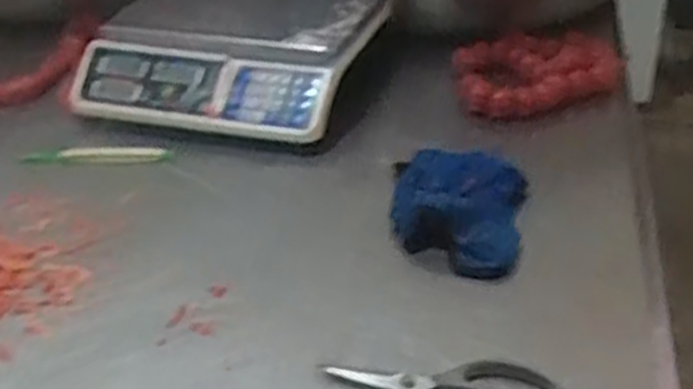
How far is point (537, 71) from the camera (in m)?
1.151
